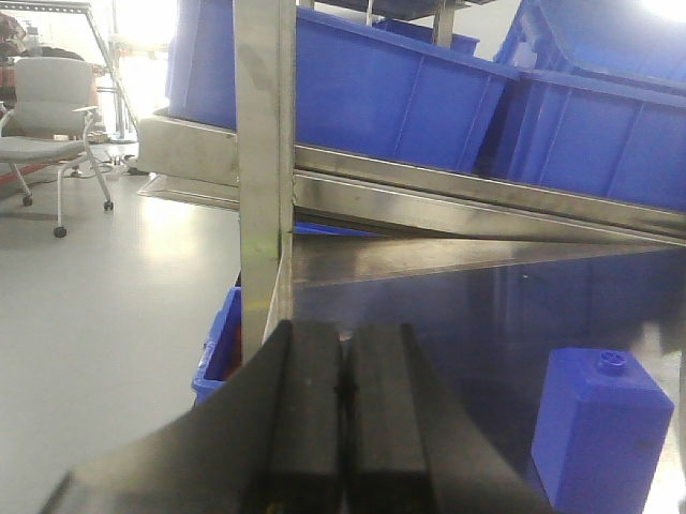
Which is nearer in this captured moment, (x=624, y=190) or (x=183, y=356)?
(x=624, y=190)

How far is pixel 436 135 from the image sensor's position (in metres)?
0.747

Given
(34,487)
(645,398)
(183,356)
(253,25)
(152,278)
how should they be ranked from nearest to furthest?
(645,398) < (253,25) < (34,487) < (183,356) < (152,278)

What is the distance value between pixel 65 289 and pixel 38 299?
0.104m

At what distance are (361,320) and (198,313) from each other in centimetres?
160.9

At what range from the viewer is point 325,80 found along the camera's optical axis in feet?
2.293

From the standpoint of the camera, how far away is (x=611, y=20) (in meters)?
0.943

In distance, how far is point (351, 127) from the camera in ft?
2.378

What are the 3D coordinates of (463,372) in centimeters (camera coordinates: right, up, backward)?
(9.7, -10.1, -38.5)

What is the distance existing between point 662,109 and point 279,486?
0.792m

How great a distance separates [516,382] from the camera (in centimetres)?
37.6

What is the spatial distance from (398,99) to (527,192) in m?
0.212

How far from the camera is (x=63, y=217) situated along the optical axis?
286.5cm

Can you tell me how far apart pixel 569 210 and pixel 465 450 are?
27.53 inches

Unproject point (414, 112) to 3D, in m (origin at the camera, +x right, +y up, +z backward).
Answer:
(0.116, 0.167, -0.731)

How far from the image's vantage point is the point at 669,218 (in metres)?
0.716

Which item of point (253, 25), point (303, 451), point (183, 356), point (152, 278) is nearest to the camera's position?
point (303, 451)

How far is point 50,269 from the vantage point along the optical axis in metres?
2.256

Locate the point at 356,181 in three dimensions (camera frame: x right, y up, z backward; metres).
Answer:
(0.033, 0.065, -0.657)

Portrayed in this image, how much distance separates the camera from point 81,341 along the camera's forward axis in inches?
69.21

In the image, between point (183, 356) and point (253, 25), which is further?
point (183, 356)

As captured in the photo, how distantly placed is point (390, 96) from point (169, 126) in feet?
0.956

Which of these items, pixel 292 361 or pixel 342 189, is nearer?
pixel 292 361
